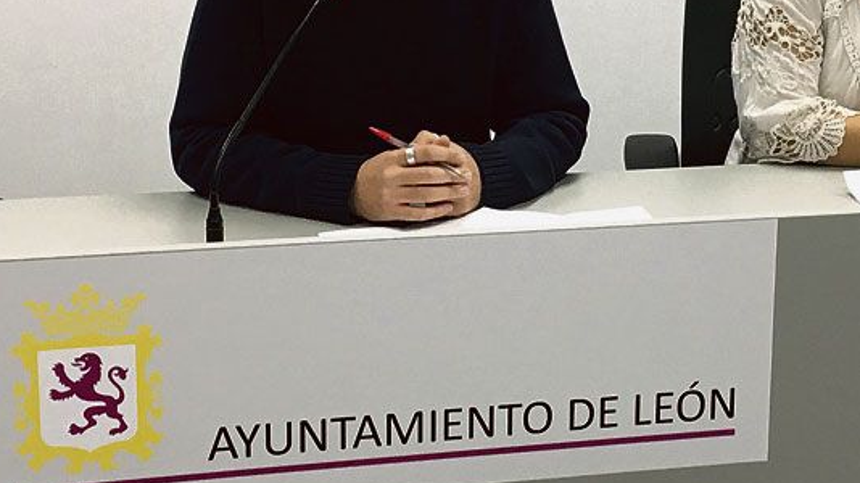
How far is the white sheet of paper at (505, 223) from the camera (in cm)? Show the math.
Opposite edges: (324, 231), (651, 214)
True span ≈ 34.7 cm
Span in pixels = √((651 − 324)² + (231 − 214)²) = 327 px
Focal length ≈ 1370 px
Distance from the camera = focal length × true span ÷ span in pixels = 1370 × 34.7 ÷ 327 = 145.4 cm
